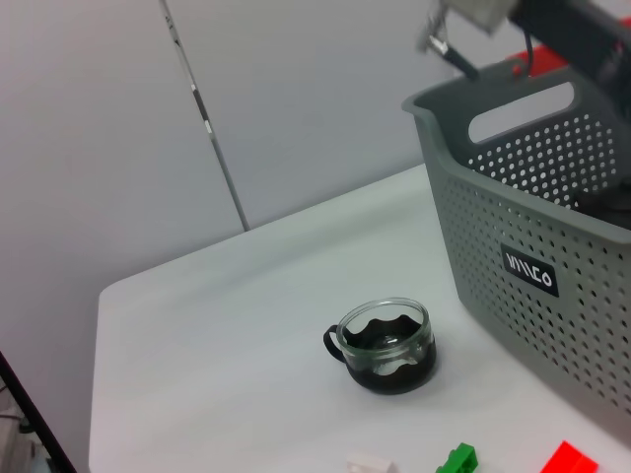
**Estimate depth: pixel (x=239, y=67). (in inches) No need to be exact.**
32 in

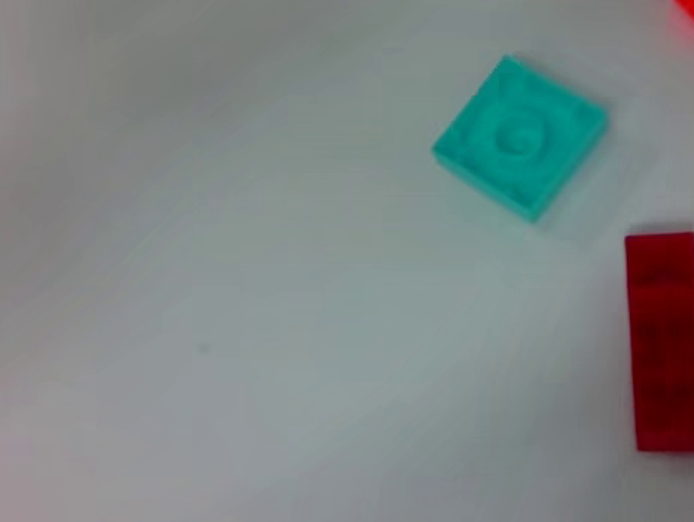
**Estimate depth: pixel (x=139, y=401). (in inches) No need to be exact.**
10 in

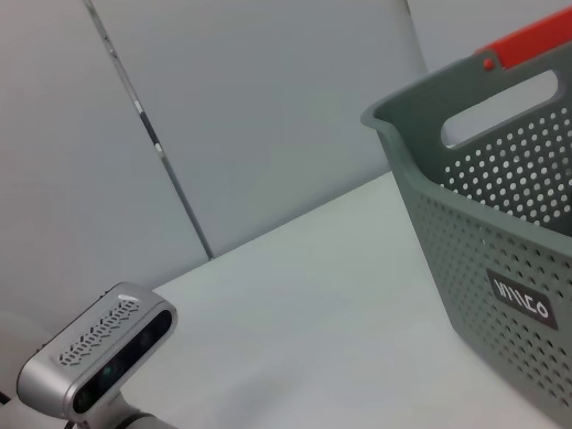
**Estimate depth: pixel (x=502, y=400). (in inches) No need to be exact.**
18 in

